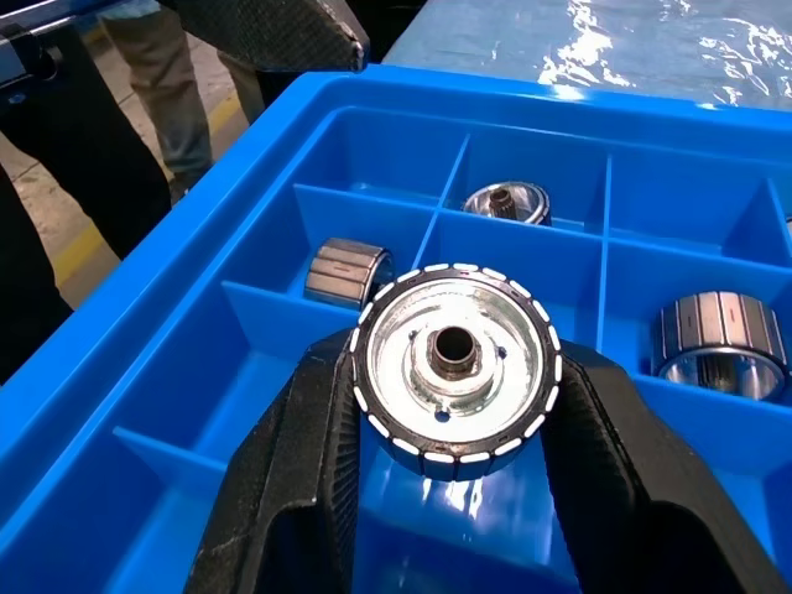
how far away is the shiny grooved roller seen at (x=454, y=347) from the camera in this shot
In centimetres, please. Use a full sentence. The range from the camera to the shiny grooved roller seen at (x=454, y=347) is 8.5 cm.
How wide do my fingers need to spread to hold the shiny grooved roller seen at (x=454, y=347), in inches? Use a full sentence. A grasp on the shiny grooved roller seen at (x=454, y=347) requires a jaw opening of about 1.4 in.
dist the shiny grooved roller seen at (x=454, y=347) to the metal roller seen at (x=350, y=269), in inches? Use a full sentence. Going straight from the shiny grooved roller seen at (x=454, y=347) to the metal roller seen at (x=350, y=269) covers 2.8 in.
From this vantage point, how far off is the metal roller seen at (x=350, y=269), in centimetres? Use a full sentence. The metal roller seen at (x=350, y=269) is at a depth of 15.0 cm.
